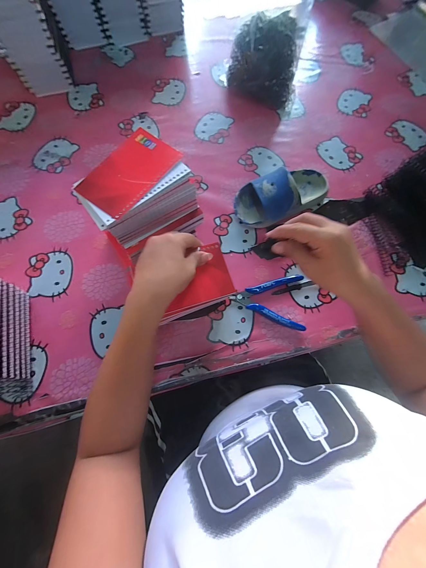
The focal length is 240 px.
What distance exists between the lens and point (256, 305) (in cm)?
37.5

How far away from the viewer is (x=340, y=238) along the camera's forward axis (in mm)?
252

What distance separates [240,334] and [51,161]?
0.483m

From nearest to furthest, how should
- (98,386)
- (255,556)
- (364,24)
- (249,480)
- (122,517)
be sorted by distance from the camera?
(255,556), (249,480), (122,517), (98,386), (364,24)

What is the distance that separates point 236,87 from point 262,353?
53.5 cm

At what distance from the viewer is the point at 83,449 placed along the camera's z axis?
0.254m

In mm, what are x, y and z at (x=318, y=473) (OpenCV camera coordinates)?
(74, 133, 164)

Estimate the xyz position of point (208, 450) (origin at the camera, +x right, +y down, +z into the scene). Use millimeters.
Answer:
(-4, 152, 215)

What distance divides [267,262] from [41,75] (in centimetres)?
58.3

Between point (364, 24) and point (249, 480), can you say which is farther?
point (364, 24)

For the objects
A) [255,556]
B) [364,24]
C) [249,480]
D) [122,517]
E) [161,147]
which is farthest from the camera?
[364,24]

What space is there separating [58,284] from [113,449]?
265mm

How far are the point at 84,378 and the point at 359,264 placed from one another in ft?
1.293

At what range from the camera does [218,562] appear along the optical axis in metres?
0.139

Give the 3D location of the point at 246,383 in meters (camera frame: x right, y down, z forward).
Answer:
(0.062, 0.181, 0.427)

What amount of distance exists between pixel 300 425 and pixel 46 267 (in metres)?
0.426

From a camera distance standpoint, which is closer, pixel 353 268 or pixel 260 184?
pixel 353 268

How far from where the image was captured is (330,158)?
1.535ft

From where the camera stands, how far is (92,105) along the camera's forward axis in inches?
19.65

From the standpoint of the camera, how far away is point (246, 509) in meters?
0.160

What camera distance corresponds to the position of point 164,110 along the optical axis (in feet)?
1.637

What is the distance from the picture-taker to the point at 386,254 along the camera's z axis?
0.403 meters

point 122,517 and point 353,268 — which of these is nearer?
point 122,517
